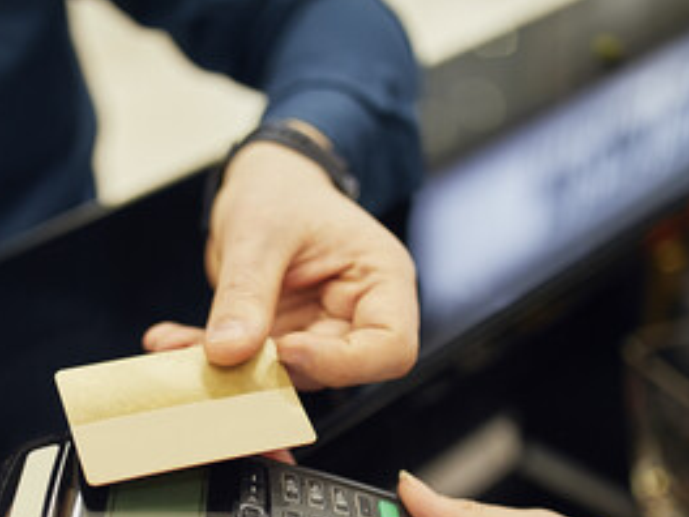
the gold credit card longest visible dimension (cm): 8.7
